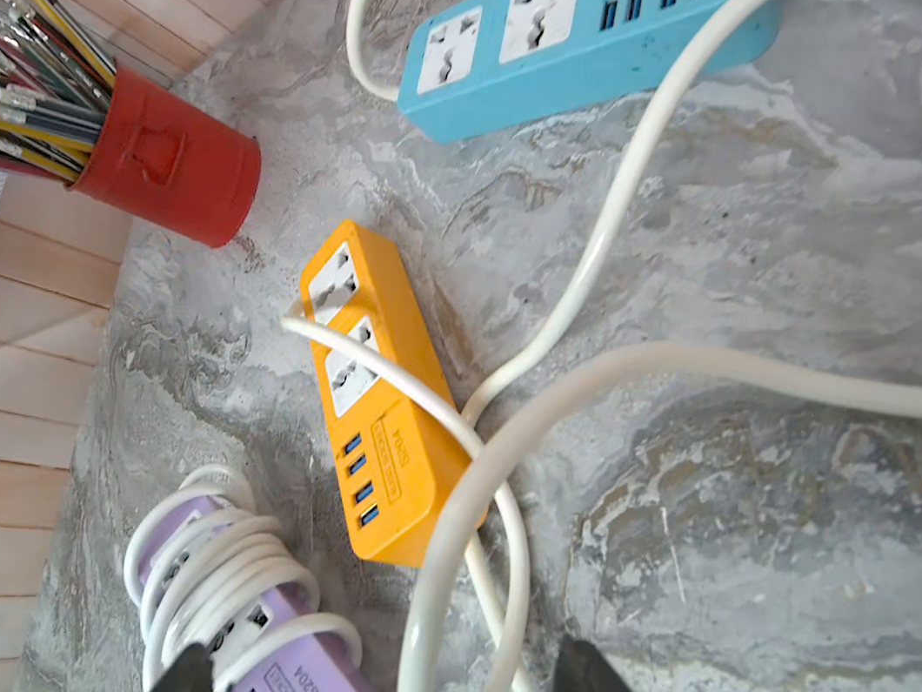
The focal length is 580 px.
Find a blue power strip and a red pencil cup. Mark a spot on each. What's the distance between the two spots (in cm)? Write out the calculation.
Blue power strip: at (573, 36), depth ≈ 22.1 cm
Red pencil cup: at (173, 167), depth ≈ 41.4 cm
Difference across the image ≈ 22.4 cm
Depth difference = 41.4 − 22.1 = 19.3 cm
Straight-line distance = √(difference across the image² + depth difference²) = √(22.4² + 19.3²) = 29.6 cm
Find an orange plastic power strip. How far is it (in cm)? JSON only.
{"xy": [399, 457], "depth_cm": 22.8}
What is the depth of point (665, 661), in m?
0.18
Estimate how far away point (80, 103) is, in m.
0.38
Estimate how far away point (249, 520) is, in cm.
28.8
